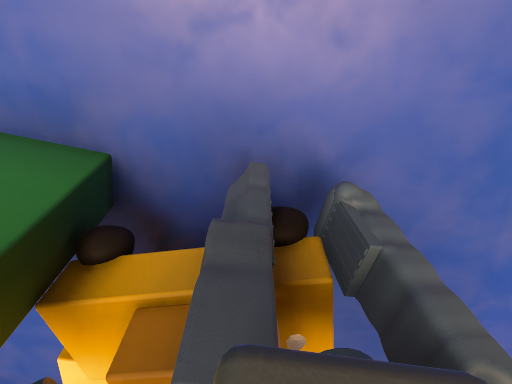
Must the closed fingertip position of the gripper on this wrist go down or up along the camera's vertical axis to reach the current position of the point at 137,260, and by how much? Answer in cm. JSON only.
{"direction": "down", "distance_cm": 3.4}

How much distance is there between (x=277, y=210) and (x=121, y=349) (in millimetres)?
85

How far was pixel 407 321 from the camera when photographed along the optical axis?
0.294ft

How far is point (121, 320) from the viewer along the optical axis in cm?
12.9

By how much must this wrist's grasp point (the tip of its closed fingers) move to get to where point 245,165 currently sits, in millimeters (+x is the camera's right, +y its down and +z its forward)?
(-10, -16, 28)

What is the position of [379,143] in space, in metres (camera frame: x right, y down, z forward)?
(0.073, -0.029, 0.170)

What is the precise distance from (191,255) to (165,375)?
0.053 metres

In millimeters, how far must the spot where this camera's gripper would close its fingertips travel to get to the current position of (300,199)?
48

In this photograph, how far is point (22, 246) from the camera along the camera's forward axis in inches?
4.41

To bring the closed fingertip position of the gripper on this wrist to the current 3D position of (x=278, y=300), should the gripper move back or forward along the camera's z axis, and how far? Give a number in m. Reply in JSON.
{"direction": "back", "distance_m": 0.029}

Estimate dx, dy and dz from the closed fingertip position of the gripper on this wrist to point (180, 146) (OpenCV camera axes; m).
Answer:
(-0.049, -0.027, 0.022)

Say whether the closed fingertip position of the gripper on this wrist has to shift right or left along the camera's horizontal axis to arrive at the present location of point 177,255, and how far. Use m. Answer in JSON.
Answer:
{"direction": "left", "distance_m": 0.042}

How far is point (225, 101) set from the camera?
159 millimetres

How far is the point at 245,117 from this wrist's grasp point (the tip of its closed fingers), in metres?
0.045

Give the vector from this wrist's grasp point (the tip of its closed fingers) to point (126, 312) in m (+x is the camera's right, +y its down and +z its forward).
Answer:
(-0.060, 0.053, -0.024)

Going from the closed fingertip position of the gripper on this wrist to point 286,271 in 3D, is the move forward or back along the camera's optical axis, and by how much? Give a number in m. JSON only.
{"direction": "back", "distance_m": 0.028}

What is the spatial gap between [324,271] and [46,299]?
12.2cm

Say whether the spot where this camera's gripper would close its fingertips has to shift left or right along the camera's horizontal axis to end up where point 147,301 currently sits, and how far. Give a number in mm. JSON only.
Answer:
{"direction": "left", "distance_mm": 50}

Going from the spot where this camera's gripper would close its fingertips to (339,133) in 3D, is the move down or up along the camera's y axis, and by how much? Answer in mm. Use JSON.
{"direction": "up", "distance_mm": 34}

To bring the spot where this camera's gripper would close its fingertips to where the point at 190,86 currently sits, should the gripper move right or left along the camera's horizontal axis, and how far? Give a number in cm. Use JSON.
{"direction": "left", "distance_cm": 3.9}
